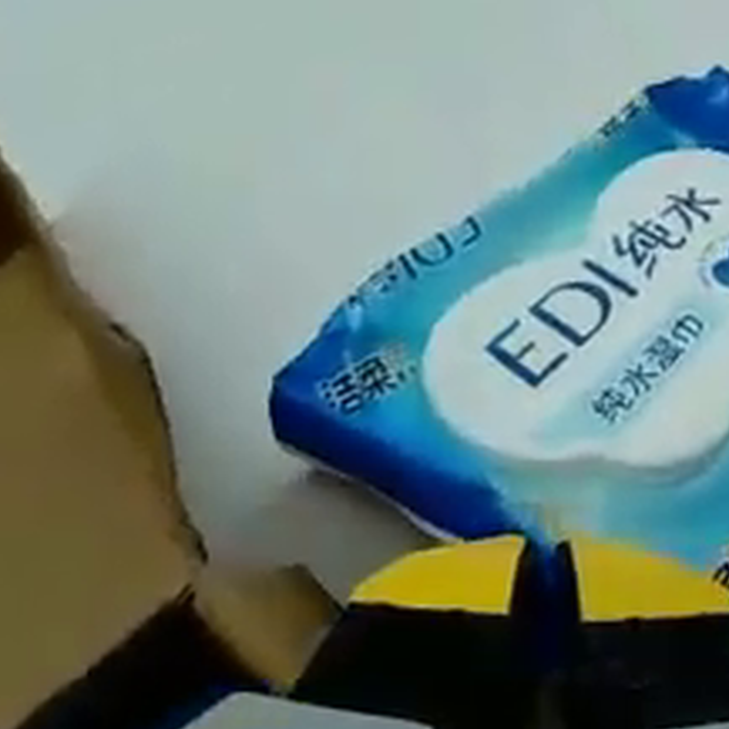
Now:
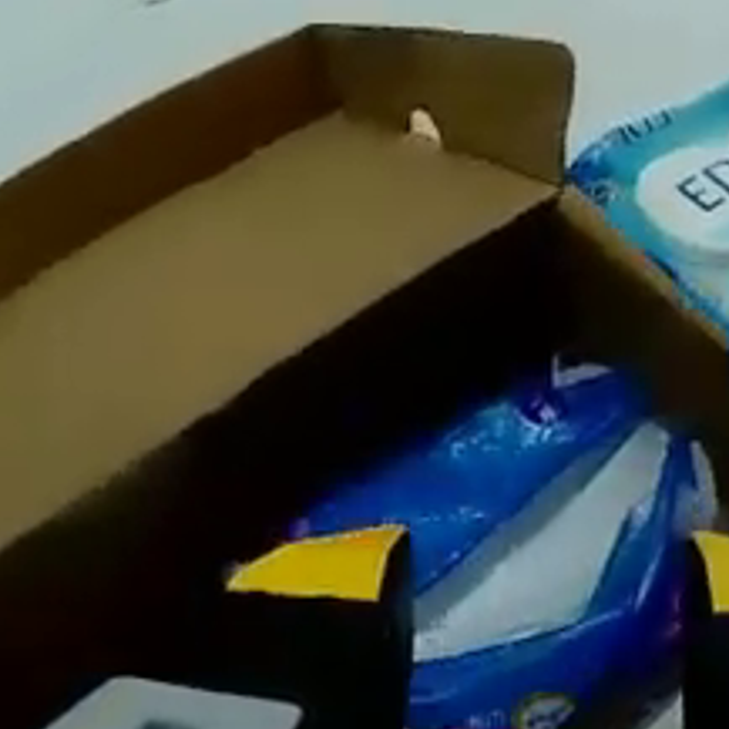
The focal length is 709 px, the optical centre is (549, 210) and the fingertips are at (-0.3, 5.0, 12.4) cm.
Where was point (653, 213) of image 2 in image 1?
[447, 403]
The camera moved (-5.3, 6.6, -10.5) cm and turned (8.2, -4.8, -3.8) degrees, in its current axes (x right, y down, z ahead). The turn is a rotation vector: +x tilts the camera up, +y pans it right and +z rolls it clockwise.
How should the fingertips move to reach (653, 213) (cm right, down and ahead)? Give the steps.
Match in image 1: (447, 403)
Lens distortion: small
Corrected for the turn = (447, 403) rotated by (-8.2, 4.8, 3.8) degrees = (487, 509)
Disparity in y = 509 - 213 = 296 px
Pixels from centre = 509 - 210 = 299 px
Depth = (focal length × move down - pixels from centre × move ahead) / disparity = (709 × 6.6 - 299 × (-10.5)) / 296 = (4679.4 - (-3139.5)) / 296 = 7818.9 / 296 = 26.4 cm
Right of the camera = (x - centre x) × depth / focal length = (653 - 549) × 26.4 / 709 = 3.9 cm
Down from the camera = (y - centre y) × depth / focal length = (213 - 210) × 26.4 / 709 = 0.1 cm
Offset = (right, down, depth) - fingertips = (3.9, 0.1, 26.4) - (-0.3, 5.0, 12.4) = (4.2, -4.9, 14.0) cm
Is that point where the fingertips would close? no
